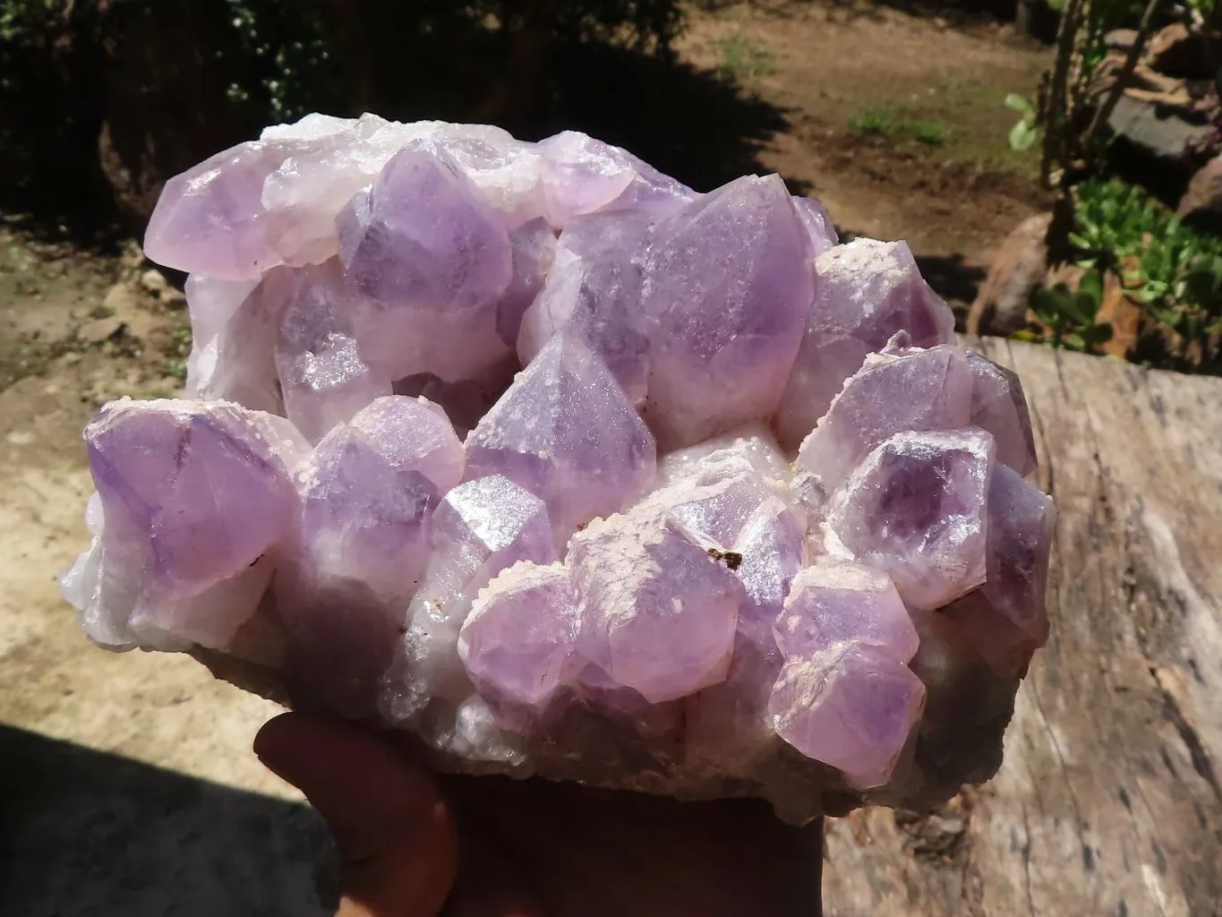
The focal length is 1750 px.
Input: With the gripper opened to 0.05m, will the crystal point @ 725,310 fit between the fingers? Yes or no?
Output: yes
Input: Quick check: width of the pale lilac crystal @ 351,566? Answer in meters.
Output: 0.022
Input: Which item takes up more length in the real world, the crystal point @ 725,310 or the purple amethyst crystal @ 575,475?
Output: purple amethyst crystal
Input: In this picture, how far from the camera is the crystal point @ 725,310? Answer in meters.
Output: 0.293
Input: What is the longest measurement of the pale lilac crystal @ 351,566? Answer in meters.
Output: 0.046
